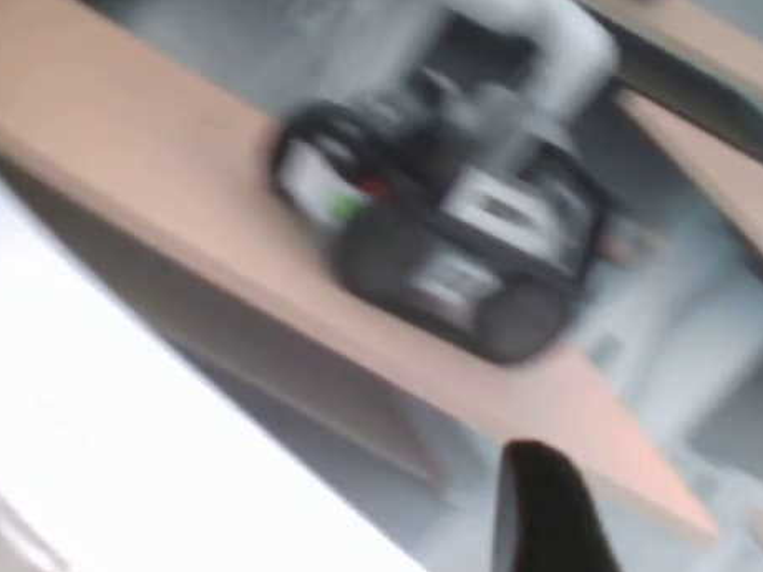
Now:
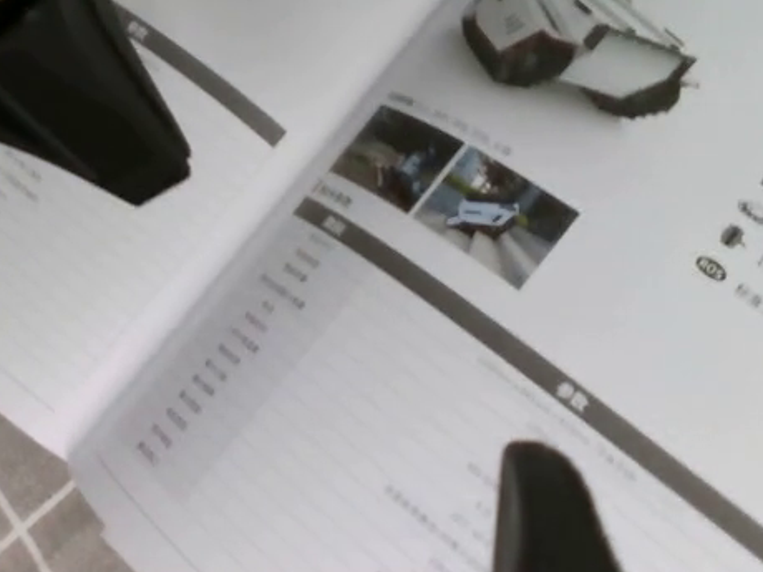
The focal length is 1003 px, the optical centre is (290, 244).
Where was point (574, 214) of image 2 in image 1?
out of view
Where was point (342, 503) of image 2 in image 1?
[198, 201]
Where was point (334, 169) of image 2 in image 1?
out of view
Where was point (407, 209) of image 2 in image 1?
out of view
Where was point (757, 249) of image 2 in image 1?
out of view
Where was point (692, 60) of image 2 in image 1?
out of view
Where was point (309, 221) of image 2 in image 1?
out of view
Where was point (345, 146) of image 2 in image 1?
out of view
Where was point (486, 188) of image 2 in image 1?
out of view
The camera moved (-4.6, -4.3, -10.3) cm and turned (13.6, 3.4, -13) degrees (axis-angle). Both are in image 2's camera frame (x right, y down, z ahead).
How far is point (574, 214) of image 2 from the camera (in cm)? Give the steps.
Match in image 1: out of view, so can't triangulate
Depth by eye ≈ 29.3 cm
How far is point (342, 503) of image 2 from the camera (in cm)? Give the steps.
Match in image 1: (198, 201)
Lens distortion: small
Without the rotation = (198, 201) rotated by (-13.6, -3.4, 13) degrees = (121, 413)
Parallax in x = 121 − 342 = -221 px
Pixels from centre = 121 − 290 = -169 px
Depth = (focal length × move right − pixels from centre × move ahead) / parallax = (1003 × (-4.6) − (-169) × (-10.3)) / (-221) = (-4613.8 − 1740.7) / (-221) = -6354.5 / (-221) = 28.8 cm
